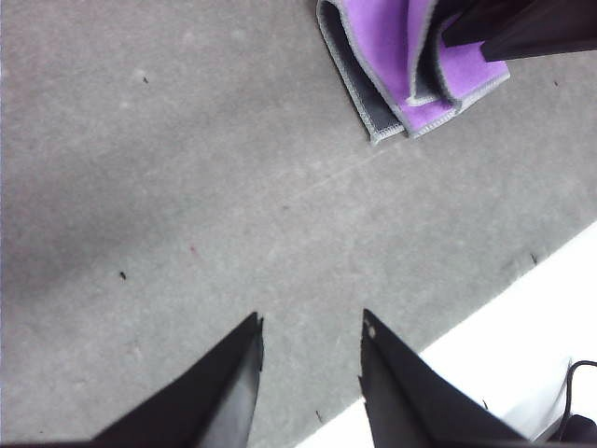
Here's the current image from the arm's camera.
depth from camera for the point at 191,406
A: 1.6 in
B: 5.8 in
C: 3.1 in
C
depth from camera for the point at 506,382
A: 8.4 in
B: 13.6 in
B
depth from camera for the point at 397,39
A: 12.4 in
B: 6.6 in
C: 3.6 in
A
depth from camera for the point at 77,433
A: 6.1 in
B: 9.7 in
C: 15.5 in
B
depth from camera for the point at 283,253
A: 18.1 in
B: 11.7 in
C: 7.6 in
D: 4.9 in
B
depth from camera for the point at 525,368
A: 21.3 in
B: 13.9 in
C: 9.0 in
B
